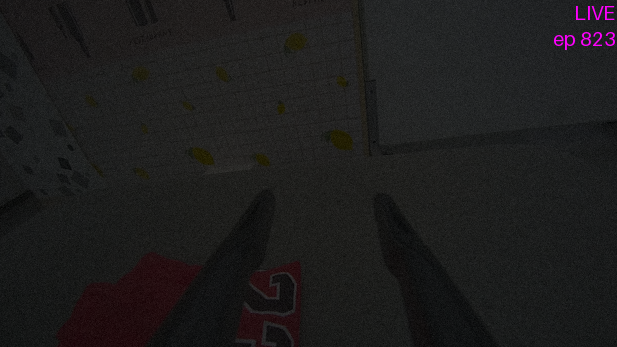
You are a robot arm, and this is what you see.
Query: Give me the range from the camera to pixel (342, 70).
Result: 825 millimeters.
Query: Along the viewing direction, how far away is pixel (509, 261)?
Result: 220 millimeters.
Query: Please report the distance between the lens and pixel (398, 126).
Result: 1072 millimeters.
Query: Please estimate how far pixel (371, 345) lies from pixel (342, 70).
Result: 797 millimeters.
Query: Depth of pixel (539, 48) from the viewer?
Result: 853 millimeters.
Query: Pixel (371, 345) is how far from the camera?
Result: 181 millimeters.
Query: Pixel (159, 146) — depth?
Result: 1077 millimeters.
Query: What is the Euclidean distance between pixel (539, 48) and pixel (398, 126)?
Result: 557 millimeters.
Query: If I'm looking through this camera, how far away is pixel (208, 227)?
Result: 341 millimeters.
